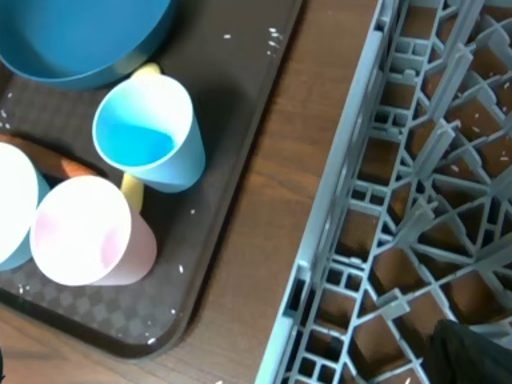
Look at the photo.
Query: Turning the photo upside down by flipping it top to bottom, on which side would the pink cup appear, left or right?
Result: left
Query: If the camera swivels sideways, in which direction, right or left, is the pink cup lost before it is ever centred?
Result: right
